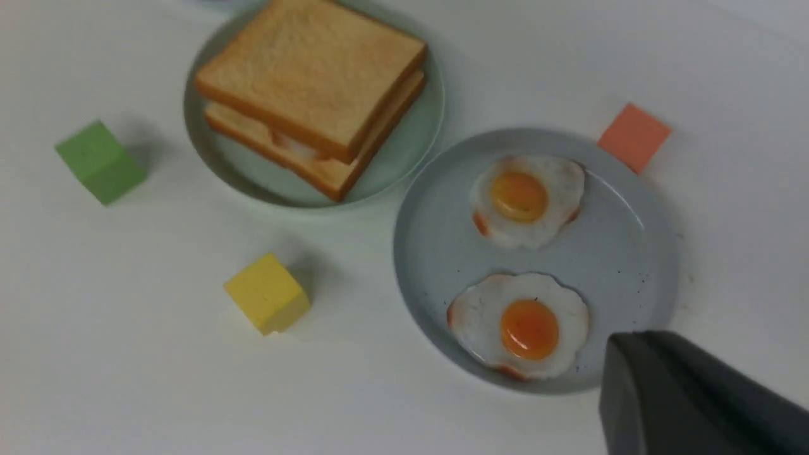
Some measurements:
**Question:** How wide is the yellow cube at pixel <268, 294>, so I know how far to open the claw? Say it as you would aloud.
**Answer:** thirty-five millimetres

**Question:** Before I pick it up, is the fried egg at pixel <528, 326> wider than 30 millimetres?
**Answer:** yes

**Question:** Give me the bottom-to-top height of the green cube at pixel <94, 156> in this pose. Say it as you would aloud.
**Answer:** thirty-five millimetres

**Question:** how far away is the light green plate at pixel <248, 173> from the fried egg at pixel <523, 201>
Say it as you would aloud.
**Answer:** one hundred ninety-seven millimetres

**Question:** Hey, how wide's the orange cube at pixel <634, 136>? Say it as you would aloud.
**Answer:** thirty-four millimetres

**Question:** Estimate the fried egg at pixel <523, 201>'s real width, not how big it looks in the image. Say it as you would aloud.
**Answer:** seventy-seven millimetres

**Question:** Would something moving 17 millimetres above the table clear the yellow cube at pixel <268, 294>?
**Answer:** no

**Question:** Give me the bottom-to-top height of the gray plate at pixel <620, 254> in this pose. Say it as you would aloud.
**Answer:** sixteen millimetres

